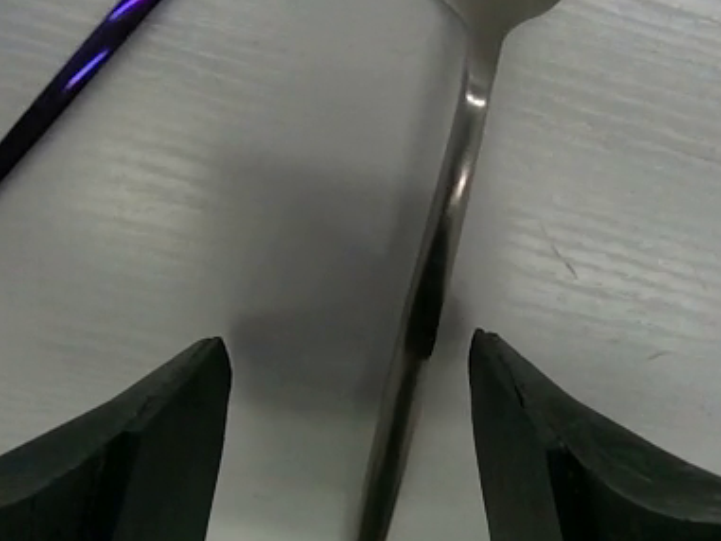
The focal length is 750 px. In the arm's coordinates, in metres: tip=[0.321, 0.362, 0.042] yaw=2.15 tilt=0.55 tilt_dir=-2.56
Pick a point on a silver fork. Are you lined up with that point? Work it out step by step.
Silver fork: pixel (477, 80)
Going straight down, the gripper lands at: (350, 329)
Gap right in the picture: about 0.025 m
Gap up in the picture: about 0.052 m
Picture right, in the arm's axes = (cos(yaw), sin(yaw)) = (cos(2.15), sin(2.15)) = (-0.547, 0.837)
Picture up, in the arm's axes = (-sin(yaw), cos(yaw)) = (-0.837, -0.547)
Move = gap right * picture right + gap up * picture up = 0.025 * (-0.547, 0.837) + 0.052 * (-0.837, -0.547) = (-0.057, -0.008) m
Goal = tip + move = (0.321, 0.362) + (-0.057, -0.008) = (0.264, 0.354) m
Length of the move = sqrt((-0.057)^2 + (-0.008)^2) = 0.058 m
Lined up (within 0.02 m)? 0.058 >= 0.02, so no
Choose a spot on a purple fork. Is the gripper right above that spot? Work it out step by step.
Purple fork: pixel (144, 4)
Going straight down, the gripper lands at: (350, 329)
Gap right in the picture: about -0.034 m
Gap up in the picture: about 0.065 m
Picture right, in the arm's axes = (cos(yaw), sin(yaw)) = (cos(2.15), sin(2.15)) = (-0.547, 0.837)
Picture up, in the arm's axes = (-sin(yaw), cos(yaw)) = (-0.837, -0.547)
Move = gap right * picture right + gap up * picture up = -0.034 * (-0.547, 0.837) + 0.065 * (-0.837, -0.547) = (-0.036, -0.064) m
Goal = tip + move = (0.321, 0.362) + (-0.036, -0.064) = (0.285, 0.298) m
Length of the move = sqrt((-0.036)^2 + (-0.064)^2) = 0.073 m
Lined up (within 0.02 m)? 0.073 >= 0.02, so no
